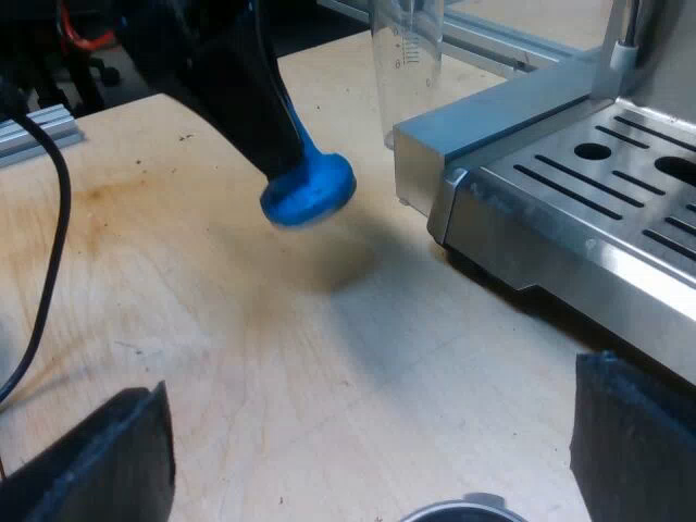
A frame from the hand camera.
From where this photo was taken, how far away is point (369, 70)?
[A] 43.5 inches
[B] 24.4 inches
B
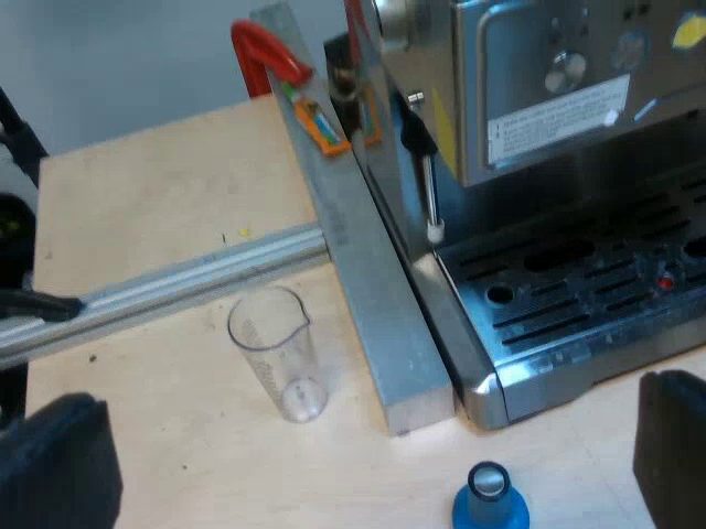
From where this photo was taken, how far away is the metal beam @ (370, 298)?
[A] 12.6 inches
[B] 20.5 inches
B
